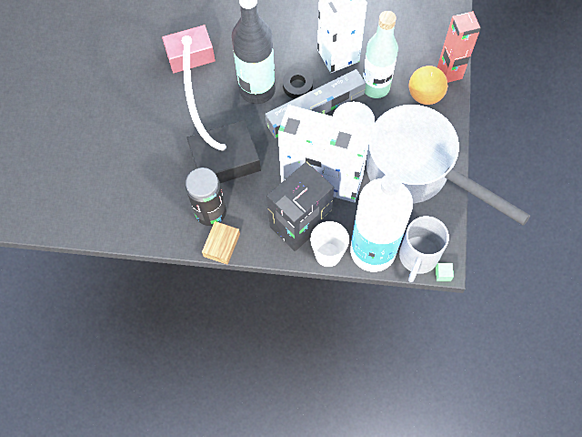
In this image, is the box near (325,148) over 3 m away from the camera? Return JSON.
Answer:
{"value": false}
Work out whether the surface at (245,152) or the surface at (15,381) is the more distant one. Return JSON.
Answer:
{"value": "surface at (15,381)"}
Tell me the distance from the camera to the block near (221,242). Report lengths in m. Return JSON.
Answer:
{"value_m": 1.41}
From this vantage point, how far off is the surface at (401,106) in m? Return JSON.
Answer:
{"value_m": 1.44}
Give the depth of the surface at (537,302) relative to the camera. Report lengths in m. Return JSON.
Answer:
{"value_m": 2.30}
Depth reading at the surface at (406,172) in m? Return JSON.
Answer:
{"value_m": 1.49}
